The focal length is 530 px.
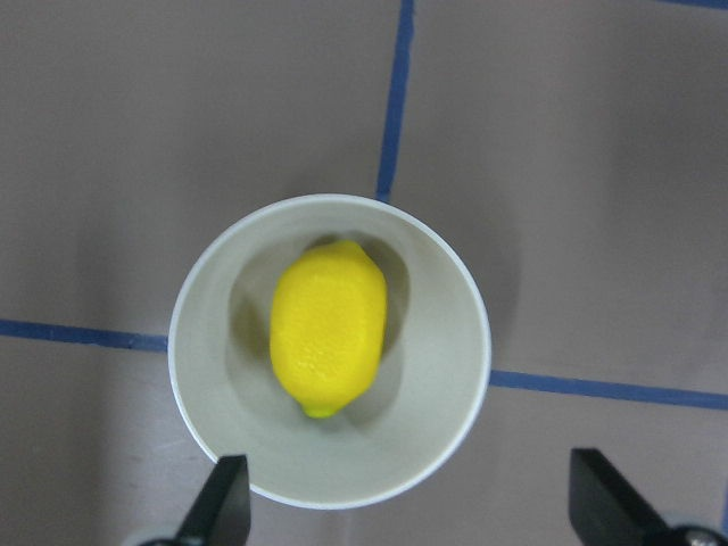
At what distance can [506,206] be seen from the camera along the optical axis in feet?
1.139

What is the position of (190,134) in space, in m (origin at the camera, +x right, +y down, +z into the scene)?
(-0.113, -0.089, 0.341)

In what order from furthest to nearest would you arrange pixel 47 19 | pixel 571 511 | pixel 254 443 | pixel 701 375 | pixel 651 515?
1. pixel 701 375
2. pixel 47 19
3. pixel 254 443
4. pixel 571 511
5. pixel 651 515

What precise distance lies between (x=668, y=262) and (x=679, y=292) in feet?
0.074

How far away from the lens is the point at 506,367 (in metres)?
0.356

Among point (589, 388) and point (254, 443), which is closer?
point (254, 443)

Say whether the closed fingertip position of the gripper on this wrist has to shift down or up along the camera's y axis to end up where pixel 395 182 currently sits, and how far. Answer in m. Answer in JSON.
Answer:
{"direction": "up", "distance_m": 0.117}

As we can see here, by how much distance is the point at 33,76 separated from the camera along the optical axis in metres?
0.336

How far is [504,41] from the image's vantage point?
0.339m

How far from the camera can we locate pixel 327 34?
1.105 feet

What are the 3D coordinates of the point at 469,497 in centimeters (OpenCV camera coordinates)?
(7.1, 15.5, 36.4)

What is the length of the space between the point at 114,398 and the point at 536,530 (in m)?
0.302

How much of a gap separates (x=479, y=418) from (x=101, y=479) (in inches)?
10.21

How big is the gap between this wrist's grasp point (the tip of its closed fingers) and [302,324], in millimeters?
141

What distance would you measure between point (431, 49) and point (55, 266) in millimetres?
282

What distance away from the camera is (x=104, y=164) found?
1.119ft

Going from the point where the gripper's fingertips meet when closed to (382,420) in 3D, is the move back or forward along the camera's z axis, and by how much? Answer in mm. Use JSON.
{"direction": "forward", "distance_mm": 167}

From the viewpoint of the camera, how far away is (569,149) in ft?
1.132

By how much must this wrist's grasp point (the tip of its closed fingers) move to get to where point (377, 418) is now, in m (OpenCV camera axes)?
(-0.005, 0.033, 0.169)

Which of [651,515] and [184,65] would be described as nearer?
[651,515]

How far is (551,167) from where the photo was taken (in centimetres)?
34.6

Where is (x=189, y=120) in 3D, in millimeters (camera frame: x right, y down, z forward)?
(-114, -98, 340)

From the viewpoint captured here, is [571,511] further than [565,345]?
No

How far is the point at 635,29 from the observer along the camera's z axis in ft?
1.115

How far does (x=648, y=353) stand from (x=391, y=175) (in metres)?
0.211

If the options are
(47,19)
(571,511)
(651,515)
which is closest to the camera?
(651,515)

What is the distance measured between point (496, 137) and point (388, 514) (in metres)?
0.265
